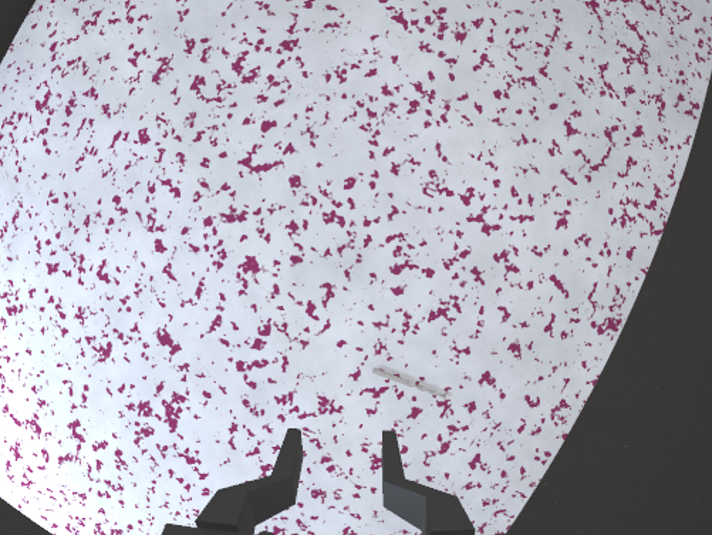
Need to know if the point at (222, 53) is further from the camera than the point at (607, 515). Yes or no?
No
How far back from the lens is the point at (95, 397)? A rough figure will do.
41 cm
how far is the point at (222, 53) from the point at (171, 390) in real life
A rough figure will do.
33 cm
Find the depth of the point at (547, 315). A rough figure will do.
42 cm
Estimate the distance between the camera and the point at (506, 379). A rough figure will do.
42 cm
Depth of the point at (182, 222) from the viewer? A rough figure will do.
41 cm
